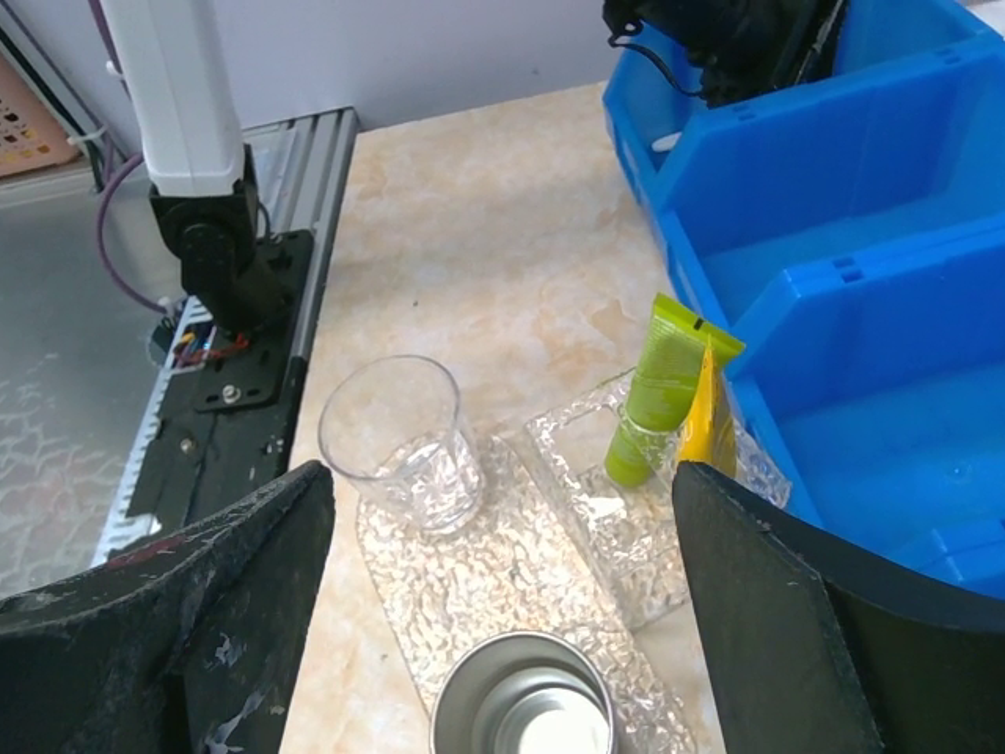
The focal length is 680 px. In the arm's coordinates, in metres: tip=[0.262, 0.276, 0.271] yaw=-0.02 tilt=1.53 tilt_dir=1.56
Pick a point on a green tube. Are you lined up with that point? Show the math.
Green tube: at (665, 377)
Going straight down, the gripper lands at: (589, 696)
Offset right in the image ≈ 0.048 m
Offset up in the image ≈ 0.128 m
Image right, in the arm's axes = (cos(yaw), sin(yaw)) = (cos(-0.02), sin(-0.02)) = (1.000, -0.020)
Image up, in the arm's axes = (-sin(yaw), cos(yaw)) = (0.020, 1.000)
Move = offset right · image right + offset up · image up = 0.048 · (1.000, -0.020) + 0.128 · (0.020, 1.000) = (0.051, 0.127) m
Target = tip + move = (0.262, 0.276) + (0.051, 0.127) = (0.313, 0.403) m
Distance to move = √(0.051² + 0.127²) = 0.137 m
Lined up (within 0.02 m)? 0.137 ≥ 0.02, so no
